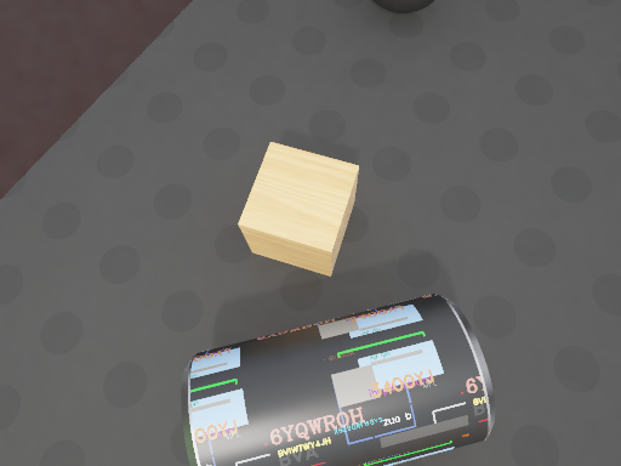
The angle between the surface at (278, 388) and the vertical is 77 deg.
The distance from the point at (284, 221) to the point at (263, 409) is 9 cm.
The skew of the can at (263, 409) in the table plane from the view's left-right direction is 14 deg.
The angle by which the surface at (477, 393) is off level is 22 deg.
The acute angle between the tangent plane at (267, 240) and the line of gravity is 0 deg.
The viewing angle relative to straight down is 19 deg.
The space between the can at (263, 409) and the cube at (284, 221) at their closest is 3 cm.
